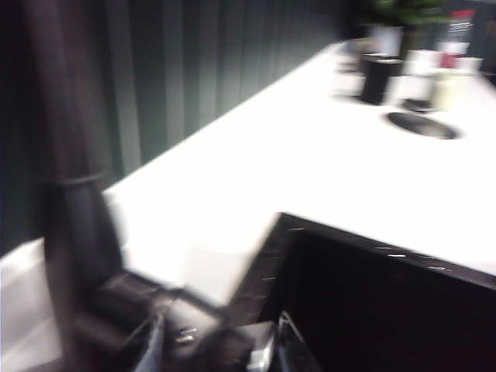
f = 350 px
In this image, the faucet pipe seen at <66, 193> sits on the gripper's left.
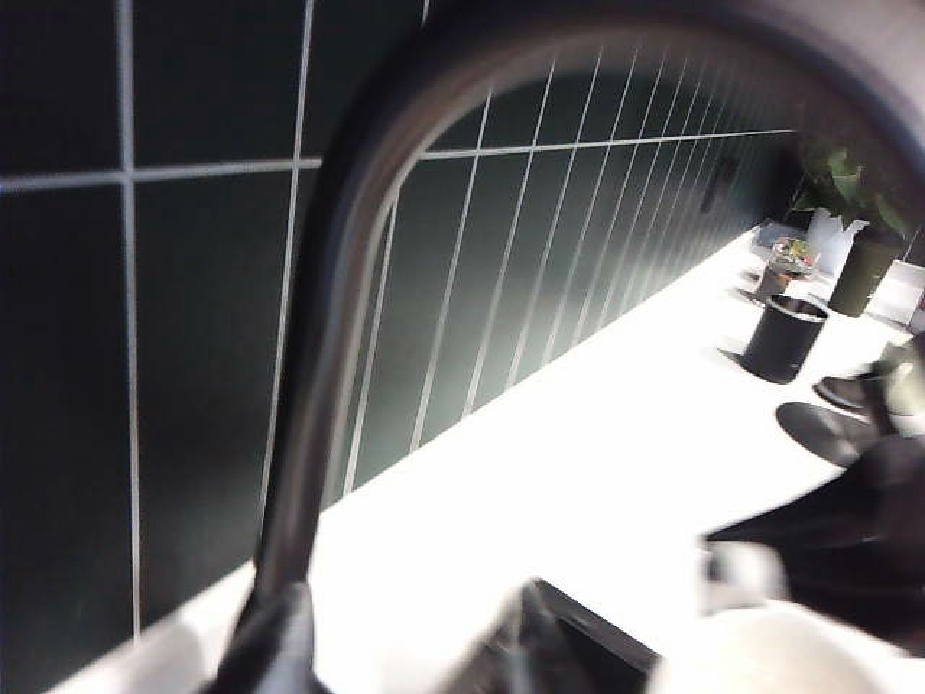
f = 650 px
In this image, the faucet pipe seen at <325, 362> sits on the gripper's left.
